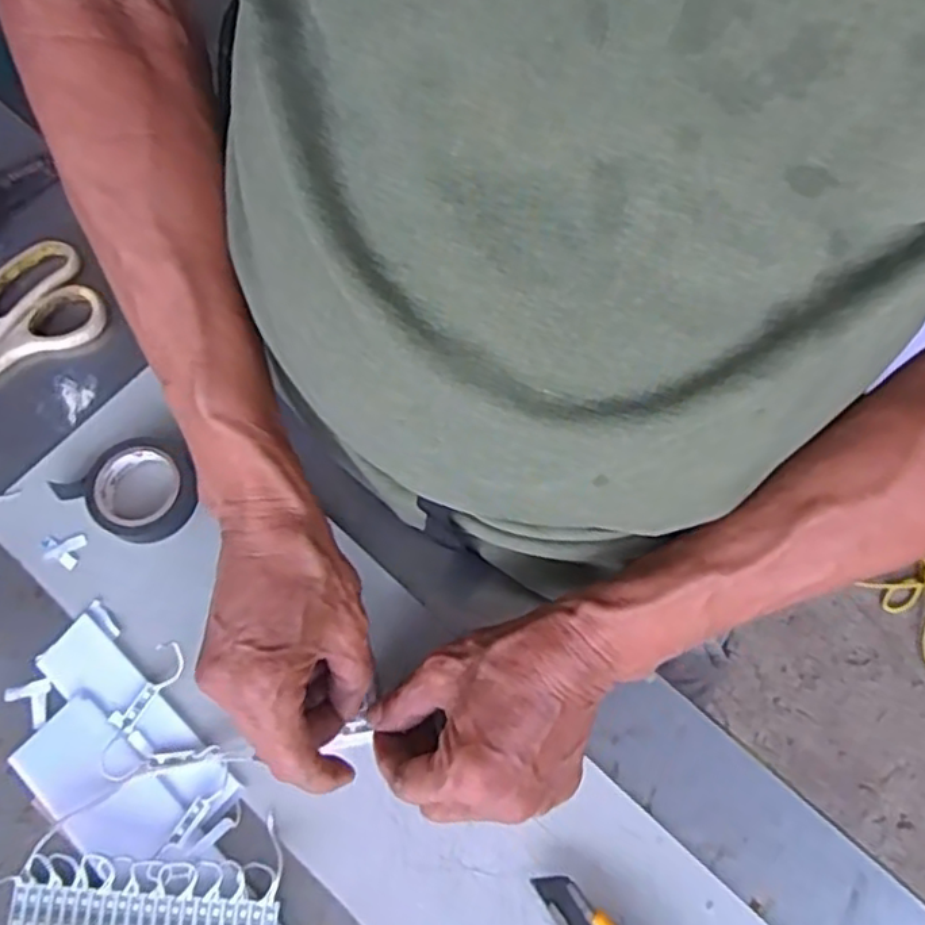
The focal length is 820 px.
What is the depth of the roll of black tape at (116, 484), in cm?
47.4
